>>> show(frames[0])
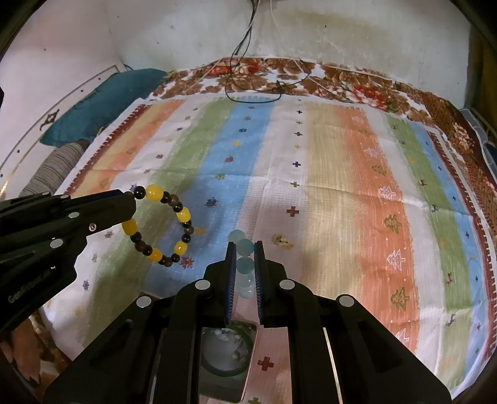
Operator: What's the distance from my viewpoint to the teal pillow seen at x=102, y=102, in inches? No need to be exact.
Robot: Approx. 22 in
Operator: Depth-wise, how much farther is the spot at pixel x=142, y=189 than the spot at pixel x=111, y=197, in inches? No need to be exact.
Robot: Approx. 1 in
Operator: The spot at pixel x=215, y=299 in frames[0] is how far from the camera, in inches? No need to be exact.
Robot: Approx. 3 in
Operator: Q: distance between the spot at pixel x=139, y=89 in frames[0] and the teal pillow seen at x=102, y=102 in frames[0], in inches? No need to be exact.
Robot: Approx. 8 in
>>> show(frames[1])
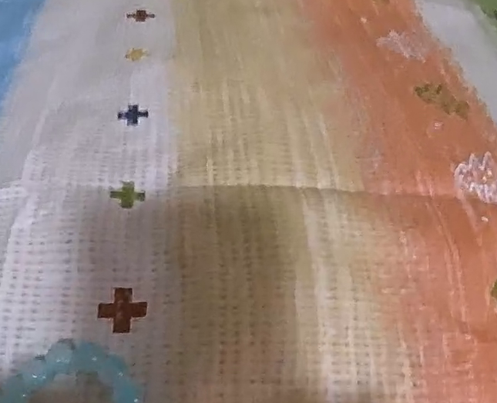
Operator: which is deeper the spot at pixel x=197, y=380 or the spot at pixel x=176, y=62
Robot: The spot at pixel x=176, y=62
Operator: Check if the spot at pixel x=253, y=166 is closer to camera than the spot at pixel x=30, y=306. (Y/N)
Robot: N
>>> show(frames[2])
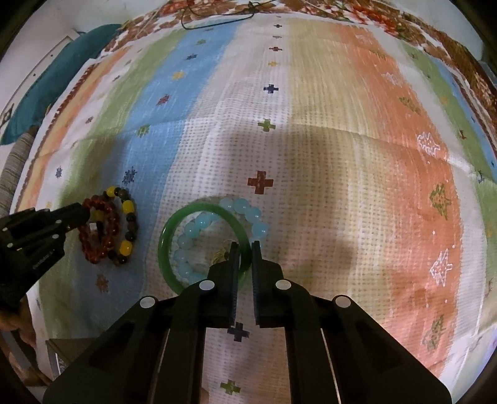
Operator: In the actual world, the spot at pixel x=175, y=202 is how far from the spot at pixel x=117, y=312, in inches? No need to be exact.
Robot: Approx. 5 in
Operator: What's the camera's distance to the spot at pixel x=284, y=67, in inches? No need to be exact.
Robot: Approx. 8 in
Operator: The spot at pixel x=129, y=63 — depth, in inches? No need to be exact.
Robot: Approx. 11 in
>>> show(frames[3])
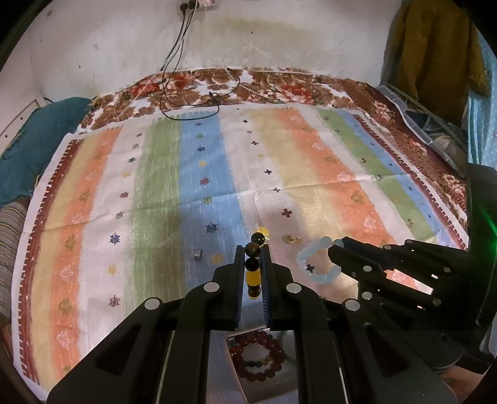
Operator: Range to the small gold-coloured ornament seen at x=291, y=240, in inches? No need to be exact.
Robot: Approx. 13 in
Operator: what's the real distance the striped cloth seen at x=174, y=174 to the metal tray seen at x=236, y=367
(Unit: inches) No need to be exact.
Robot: Approx. 15 in
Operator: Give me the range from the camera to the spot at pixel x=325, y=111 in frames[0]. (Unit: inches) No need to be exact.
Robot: Approx. 20 in
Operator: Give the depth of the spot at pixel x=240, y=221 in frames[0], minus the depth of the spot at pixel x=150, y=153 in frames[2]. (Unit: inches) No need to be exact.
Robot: 5 in
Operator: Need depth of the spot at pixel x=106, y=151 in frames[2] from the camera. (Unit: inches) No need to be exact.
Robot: Approx. 8 in
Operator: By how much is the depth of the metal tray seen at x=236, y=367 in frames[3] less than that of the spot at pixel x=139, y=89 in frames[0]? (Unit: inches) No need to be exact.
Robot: 20 in
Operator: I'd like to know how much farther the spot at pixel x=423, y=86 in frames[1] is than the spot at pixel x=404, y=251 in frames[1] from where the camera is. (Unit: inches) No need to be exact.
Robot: Approx. 3 in
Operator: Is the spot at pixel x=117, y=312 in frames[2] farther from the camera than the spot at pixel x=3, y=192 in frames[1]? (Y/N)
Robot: N
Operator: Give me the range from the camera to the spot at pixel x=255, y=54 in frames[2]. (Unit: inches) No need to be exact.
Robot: Approx. 8 in
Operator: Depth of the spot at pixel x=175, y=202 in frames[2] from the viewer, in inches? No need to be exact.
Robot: Approx. 6 in
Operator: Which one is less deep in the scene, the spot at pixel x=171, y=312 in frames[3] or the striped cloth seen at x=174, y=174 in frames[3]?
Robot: The spot at pixel x=171, y=312 in frames[3]
